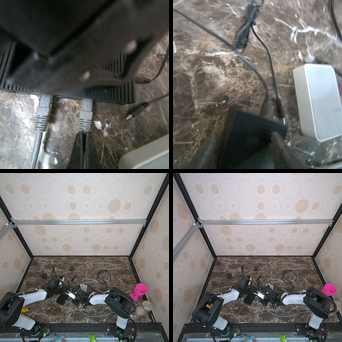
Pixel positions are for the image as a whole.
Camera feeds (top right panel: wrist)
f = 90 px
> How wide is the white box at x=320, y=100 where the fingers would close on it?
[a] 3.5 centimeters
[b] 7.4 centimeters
b
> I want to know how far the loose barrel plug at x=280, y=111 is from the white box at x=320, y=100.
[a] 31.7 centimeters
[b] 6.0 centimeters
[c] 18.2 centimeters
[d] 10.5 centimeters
b
